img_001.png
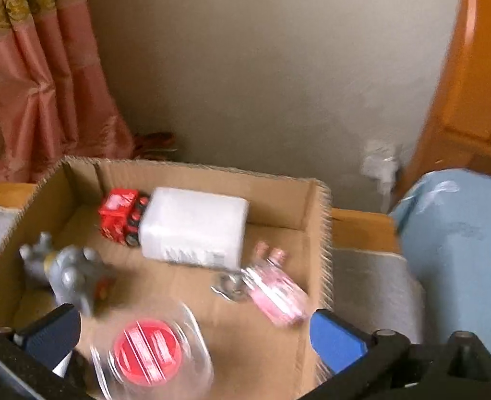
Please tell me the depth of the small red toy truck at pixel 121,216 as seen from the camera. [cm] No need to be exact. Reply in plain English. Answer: Seen from the camera, the small red toy truck at pixel 121,216 lies at a depth of 31 centimeters.
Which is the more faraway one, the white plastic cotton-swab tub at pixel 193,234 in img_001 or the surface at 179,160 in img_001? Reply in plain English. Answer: In terms of distance to the camera, between the white plastic cotton-swab tub at pixel 193,234 in img_001 and the surface at 179,160 in img_001 the larger belongs to the surface at 179,160 in img_001.
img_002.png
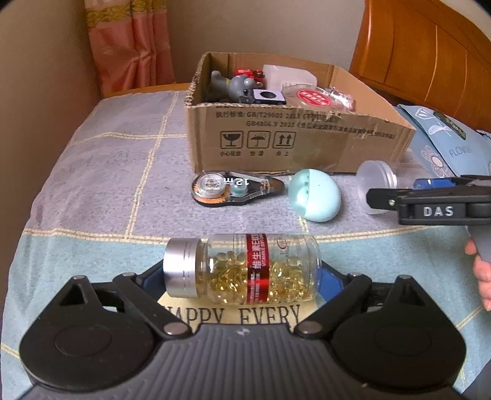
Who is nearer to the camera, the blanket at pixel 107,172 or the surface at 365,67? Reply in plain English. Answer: Depth-wise, of the blanket at pixel 107,172 and the surface at 365,67, the nearer is the blanket at pixel 107,172.
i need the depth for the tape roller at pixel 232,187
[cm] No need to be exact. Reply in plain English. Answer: The camera sees the tape roller at pixel 232,187 at a depth of 21 centimeters.
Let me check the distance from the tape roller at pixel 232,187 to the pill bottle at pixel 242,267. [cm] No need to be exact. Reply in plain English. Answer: The actual distance between the tape roller at pixel 232,187 and the pill bottle at pixel 242,267 is close to 10 centimeters.
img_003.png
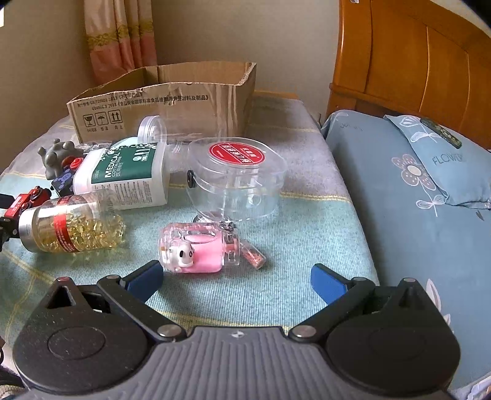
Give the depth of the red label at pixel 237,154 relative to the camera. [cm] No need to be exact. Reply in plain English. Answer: From the lens, the red label at pixel 237,154 is about 18 centimeters away.
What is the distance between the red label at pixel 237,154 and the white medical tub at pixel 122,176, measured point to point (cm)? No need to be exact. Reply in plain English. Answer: As the crow flies, the red label at pixel 237,154 to the white medical tub at pixel 122,176 is 9 centimeters.
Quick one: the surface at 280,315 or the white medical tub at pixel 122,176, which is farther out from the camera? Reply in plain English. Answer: Between the white medical tub at pixel 122,176 and the surface at 280,315, the more distant from the lens is the white medical tub at pixel 122,176.
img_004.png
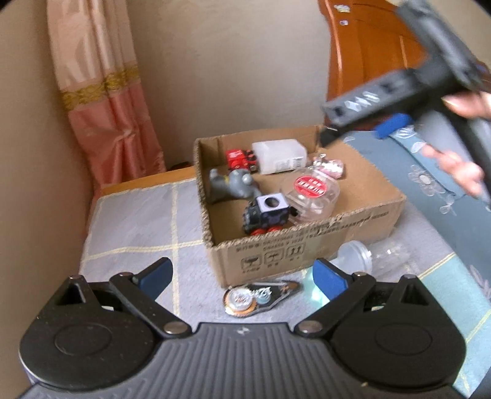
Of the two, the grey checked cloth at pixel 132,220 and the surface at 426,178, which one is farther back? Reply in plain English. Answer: From the camera's viewpoint, the farther of the grey checked cloth at pixel 132,220 and the surface at 426,178 is the surface at 426,178.
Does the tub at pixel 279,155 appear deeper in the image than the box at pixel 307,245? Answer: Yes
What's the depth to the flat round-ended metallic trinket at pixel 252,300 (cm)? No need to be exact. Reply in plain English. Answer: The picture puts the flat round-ended metallic trinket at pixel 252,300 at a depth of 23 centimeters.
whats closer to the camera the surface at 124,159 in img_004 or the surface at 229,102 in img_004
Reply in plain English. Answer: Of the surface at 124,159 in img_004 and the surface at 229,102 in img_004, the camera is closer to the surface at 124,159 in img_004.
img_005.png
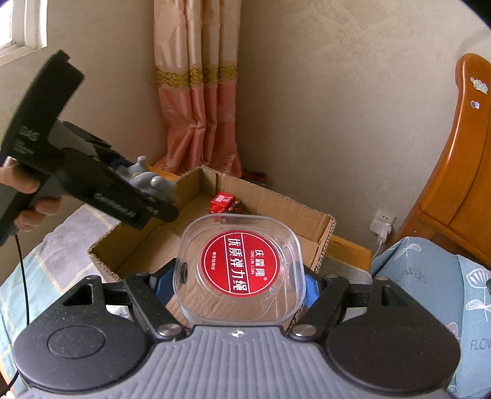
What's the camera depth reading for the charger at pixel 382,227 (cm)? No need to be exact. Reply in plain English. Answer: The charger at pixel 382,227 sits 78 centimeters from the camera.
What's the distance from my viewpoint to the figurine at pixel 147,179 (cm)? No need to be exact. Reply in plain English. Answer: The figurine at pixel 147,179 is at a depth of 22 centimeters.
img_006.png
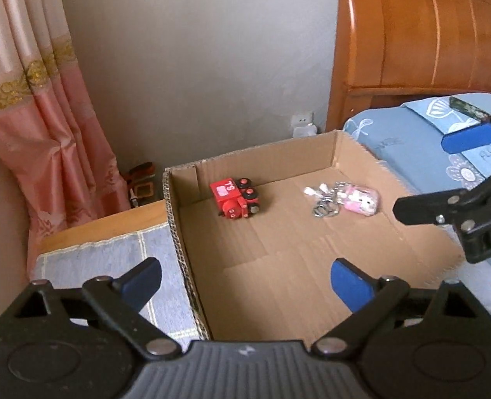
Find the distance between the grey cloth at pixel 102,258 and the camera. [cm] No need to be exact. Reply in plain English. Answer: The grey cloth at pixel 102,258 is at a depth of 32 centimeters.
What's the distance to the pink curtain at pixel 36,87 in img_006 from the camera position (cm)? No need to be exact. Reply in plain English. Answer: Looking through the camera, the pink curtain at pixel 36,87 in img_006 is about 38 centimeters away.
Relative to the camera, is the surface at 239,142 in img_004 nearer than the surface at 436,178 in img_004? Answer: Yes
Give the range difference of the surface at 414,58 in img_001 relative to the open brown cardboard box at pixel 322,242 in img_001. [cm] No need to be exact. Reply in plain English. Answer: The distance from the camera to the surface at 414,58 in img_001 minus the distance to the open brown cardboard box at pixel 322,242 in img_001 comes out to 43 centimeters.
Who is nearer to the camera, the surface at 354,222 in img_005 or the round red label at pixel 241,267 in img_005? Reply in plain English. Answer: Between the surface at 354,222 in img_005 and the round red label at pixel 241,267 in img_005, the one more in the foreground is the round red label at pixel 241,267 in img_005.
